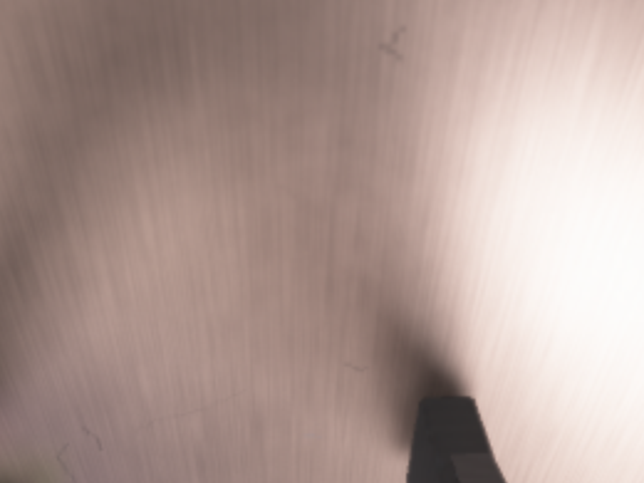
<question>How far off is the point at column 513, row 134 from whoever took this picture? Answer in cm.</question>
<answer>7.8 cm</answer>
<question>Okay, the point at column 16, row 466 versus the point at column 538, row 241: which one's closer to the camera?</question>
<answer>the point at column 538, row 241</answer>
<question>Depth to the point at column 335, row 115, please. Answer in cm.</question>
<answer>7.6 cm</answer>
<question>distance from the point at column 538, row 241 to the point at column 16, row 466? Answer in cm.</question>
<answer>9.3 cm</answer>
